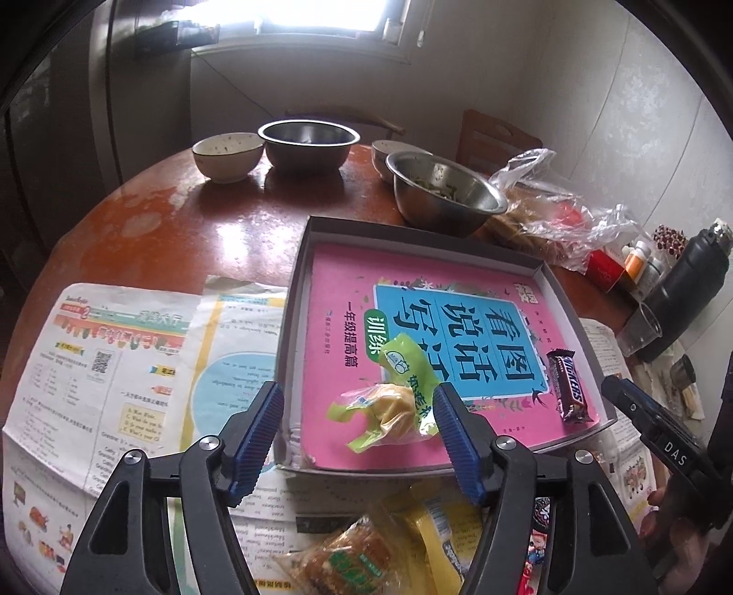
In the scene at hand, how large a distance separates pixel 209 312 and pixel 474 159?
116.1 cm

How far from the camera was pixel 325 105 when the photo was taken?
3.138 feet

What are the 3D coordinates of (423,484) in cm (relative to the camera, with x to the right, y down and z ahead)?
(4.2, 11.6, 16.4)

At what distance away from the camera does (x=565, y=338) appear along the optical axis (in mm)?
270

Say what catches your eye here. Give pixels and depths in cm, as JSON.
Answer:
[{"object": "grey shallow box", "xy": [294, 321], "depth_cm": 20.7}, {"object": "ceramic bowl", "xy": [227, 156], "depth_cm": 30.5}, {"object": "green-and-yellow snack packet", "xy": [394, 402], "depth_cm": 15.9}]

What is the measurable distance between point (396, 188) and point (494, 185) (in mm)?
161

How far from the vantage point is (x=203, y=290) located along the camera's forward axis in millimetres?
229

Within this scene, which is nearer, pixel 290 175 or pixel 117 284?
pixel 117 284

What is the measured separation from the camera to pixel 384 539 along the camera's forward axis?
123 mm

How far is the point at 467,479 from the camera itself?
0.070m

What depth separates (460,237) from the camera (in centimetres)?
34.4

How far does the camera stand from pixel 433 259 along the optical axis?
0.304 metres

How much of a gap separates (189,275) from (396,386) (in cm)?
21.8

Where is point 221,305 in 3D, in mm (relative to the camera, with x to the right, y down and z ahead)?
(-120, -7, 224)

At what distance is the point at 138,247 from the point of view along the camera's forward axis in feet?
0.822

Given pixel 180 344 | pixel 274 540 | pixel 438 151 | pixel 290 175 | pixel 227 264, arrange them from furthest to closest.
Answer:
pixel 438 151 → pixel 290 175 → pixel 227 264 → pixel 180 344 → pixel 274 540

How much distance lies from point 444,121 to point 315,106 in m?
0.589

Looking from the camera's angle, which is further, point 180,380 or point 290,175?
point 290,175
